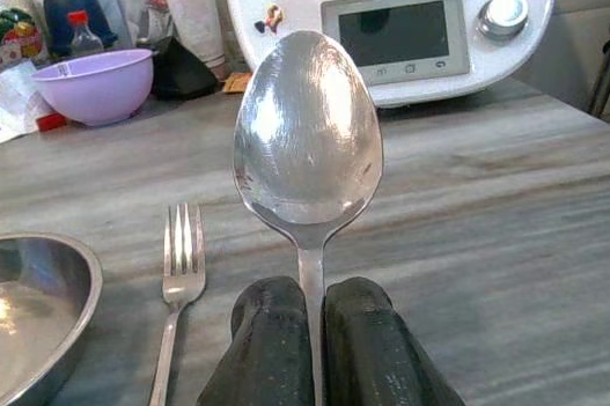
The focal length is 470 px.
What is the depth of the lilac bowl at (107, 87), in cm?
53.6
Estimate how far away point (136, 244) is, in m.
0.30
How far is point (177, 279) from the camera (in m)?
0.25
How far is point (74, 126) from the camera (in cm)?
57.9
